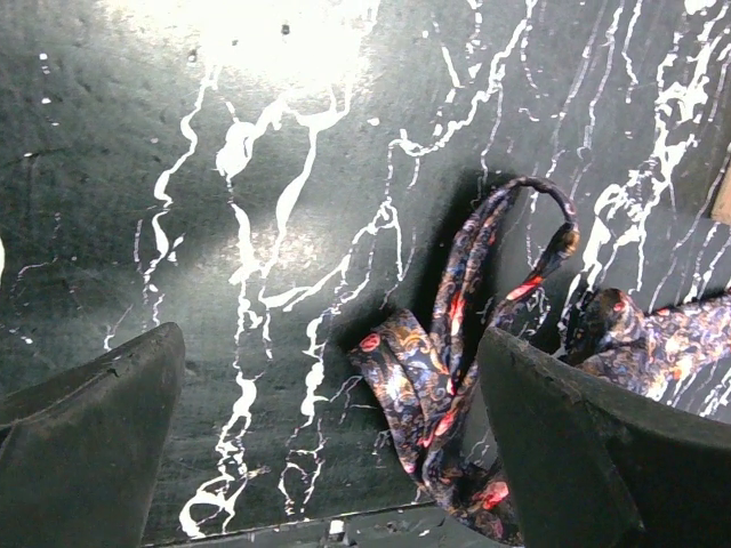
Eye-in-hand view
(1) Where along the depth axis is the spot at pixel (454, 296), counting from the camera? Measure in cm. Reply in plain English.
Solution: From where the picture was taken, the spot at pixel (454, 296) is about 24 centimetres away.
(2) Need the closer of the spot at pixel (663, 204) and the spot at pixel (516, 345) to the camera. Reply in plain English.
Solution: The spot at pixel (663, 204) and the spot at pixel (516, 345) differ in depth, and the closer of them is the spot at pixel (516, 345).
(3) How far back from the lens is the spot at pixel (458, 120)? Measure in cm. Reply in plain English.
Solution: The spot at pixel (458, 120) has a depth from the camera of 22 centimetres.
(4) What distance is the spot at pixel (266, 195) from the camera at? Measure in cm. Reply in plain English.
Solution: The depth of the spot at pixel (266, 195) is 19 centimetres.
